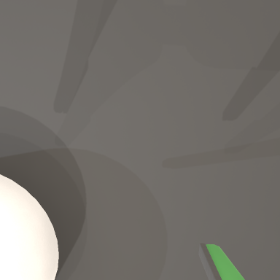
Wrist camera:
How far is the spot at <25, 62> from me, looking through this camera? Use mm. 153 millimetres
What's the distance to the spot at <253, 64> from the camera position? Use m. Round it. 0.16 metres
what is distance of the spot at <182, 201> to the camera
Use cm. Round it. 17 centimetres
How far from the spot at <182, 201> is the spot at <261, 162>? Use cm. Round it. 5 centimetres
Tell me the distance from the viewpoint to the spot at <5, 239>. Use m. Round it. 0.13 metres
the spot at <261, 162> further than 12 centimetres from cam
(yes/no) yes
